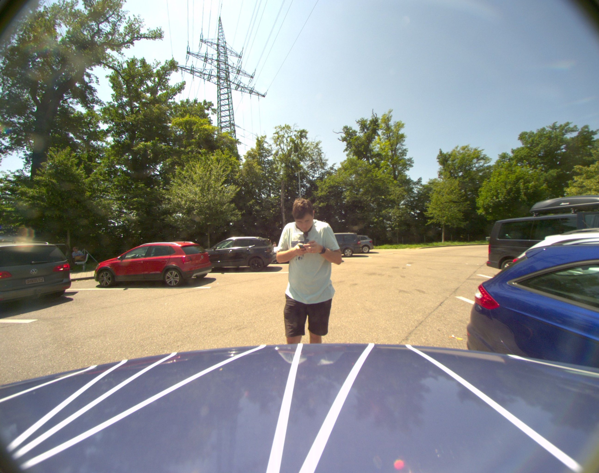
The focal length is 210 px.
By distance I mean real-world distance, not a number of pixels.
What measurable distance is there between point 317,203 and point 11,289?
2390 cm

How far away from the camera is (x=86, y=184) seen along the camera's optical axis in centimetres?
1219

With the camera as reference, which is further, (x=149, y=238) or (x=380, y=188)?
(x=380, y=188)

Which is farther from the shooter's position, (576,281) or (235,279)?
(235,279)

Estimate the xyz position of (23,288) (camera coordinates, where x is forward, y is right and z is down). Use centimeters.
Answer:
(501, -660, 118)

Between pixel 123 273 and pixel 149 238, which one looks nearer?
pixel 123 273

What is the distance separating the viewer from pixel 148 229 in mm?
19765

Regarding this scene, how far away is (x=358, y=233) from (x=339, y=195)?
6.62 meters

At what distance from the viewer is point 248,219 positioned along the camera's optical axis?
2304 centimetres

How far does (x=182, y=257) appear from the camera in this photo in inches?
274

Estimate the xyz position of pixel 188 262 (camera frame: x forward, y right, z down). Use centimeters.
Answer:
(693, -369, 77)

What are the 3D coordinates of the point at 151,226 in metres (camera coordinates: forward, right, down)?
(21.61, -15.34, -1.25)

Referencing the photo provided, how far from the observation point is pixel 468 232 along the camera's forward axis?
36.2 meters

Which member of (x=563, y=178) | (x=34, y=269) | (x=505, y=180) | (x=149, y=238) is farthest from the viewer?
(x=563, y=178)

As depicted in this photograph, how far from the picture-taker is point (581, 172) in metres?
14.3

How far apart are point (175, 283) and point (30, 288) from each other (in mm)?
3037

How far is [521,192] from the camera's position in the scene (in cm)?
2328

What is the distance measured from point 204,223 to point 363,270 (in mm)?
12873

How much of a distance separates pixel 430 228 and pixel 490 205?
38.3ft

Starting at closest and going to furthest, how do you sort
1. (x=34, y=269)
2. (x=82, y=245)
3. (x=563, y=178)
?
(x=34, y=269), (x=82, y=245), (x=563, y=178)

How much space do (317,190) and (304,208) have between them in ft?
9.87

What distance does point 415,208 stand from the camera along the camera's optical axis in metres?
34.4

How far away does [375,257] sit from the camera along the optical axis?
1510 centimetres
